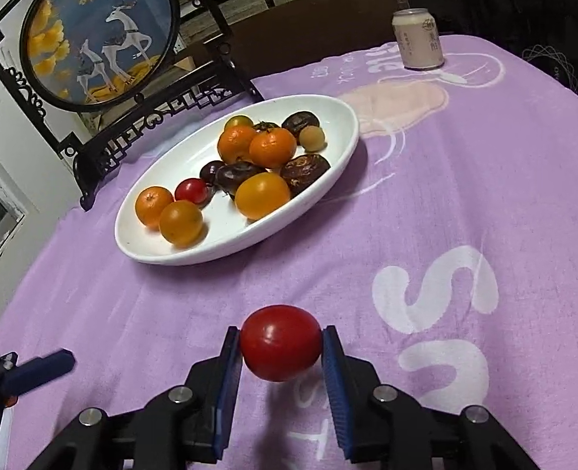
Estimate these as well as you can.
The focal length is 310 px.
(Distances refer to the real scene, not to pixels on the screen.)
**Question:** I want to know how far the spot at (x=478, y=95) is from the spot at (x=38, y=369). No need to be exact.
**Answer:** Estimated: 452 mm.

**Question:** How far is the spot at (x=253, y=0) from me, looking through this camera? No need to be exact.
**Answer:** 934 mm or so.

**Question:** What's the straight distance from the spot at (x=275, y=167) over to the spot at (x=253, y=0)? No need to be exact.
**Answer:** About 1097 mm.

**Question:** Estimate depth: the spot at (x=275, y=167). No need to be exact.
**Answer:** Maybe 247 mm.

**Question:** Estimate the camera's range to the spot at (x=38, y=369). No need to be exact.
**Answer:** About 129 mm from the camera.

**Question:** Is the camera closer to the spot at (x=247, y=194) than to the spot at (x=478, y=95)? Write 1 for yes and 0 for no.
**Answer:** 1

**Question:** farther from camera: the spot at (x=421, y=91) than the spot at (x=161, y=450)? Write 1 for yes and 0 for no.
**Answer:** 1

